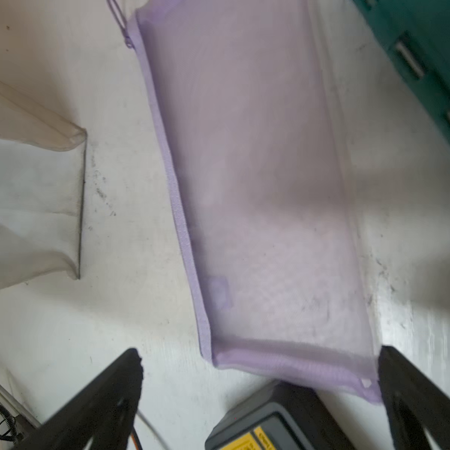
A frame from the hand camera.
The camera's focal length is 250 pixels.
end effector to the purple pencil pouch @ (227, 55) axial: 9.6 cm
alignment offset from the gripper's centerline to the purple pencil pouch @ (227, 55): 1.6 cm to the left, then 10.2 cm up
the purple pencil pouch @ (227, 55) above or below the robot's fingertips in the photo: above
